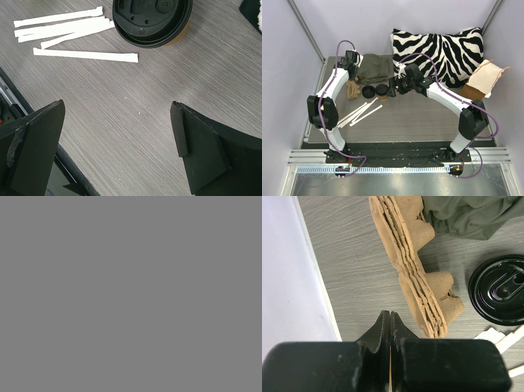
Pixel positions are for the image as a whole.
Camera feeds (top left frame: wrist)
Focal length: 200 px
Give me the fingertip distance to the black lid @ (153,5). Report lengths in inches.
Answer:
4.5
